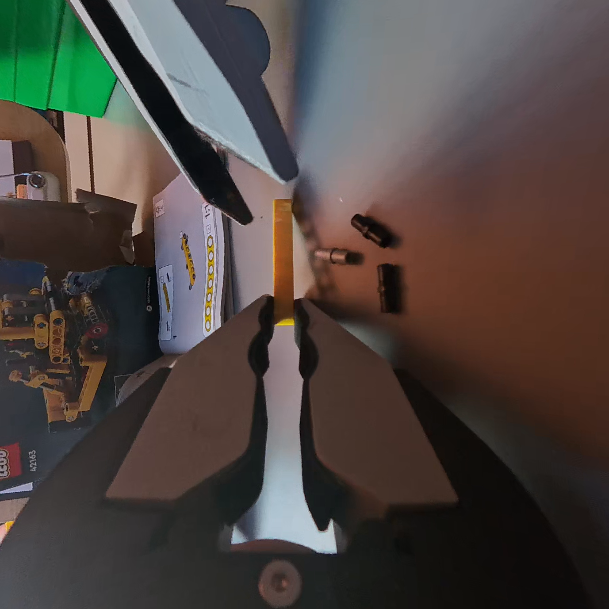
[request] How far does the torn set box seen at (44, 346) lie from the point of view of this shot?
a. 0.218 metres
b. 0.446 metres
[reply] a
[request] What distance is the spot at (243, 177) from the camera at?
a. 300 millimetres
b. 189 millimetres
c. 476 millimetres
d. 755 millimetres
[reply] b
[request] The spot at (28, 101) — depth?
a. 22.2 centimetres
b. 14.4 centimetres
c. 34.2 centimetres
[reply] c
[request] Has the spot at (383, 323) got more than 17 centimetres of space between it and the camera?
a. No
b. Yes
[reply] a
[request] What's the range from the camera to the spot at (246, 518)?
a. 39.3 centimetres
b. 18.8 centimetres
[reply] b
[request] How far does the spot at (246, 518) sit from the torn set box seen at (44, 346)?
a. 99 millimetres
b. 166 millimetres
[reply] b
